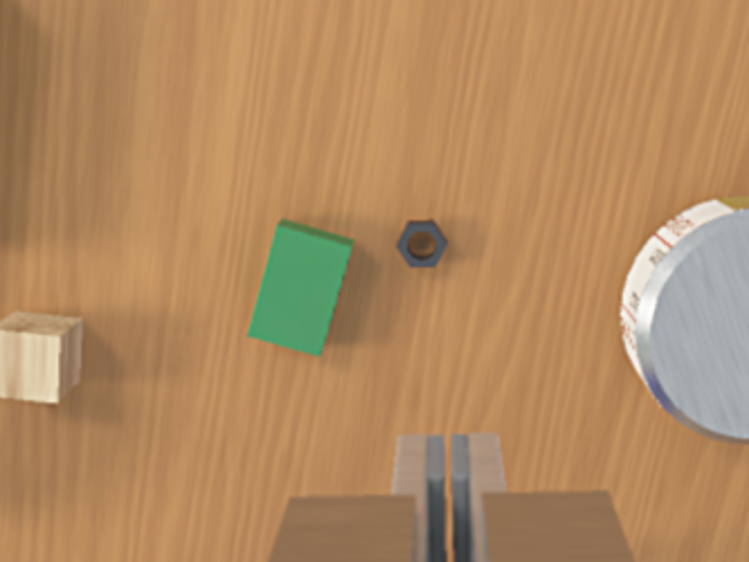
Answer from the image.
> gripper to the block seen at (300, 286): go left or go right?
left
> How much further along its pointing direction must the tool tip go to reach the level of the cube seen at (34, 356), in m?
0.209
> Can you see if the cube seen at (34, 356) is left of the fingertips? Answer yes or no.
Yes
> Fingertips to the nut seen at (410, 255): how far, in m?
0.227
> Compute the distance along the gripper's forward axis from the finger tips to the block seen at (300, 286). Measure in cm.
21.9
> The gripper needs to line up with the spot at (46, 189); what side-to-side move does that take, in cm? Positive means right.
-14.4
